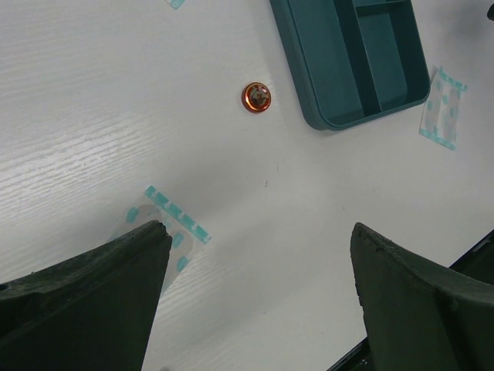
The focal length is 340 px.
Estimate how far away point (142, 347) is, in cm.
12.0
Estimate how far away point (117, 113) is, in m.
0.248
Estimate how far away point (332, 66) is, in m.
0.335
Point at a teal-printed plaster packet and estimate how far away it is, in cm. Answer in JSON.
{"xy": [448, 89], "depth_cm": 41.4}
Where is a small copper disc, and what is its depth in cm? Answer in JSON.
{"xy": [255, 96], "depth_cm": 29.1}
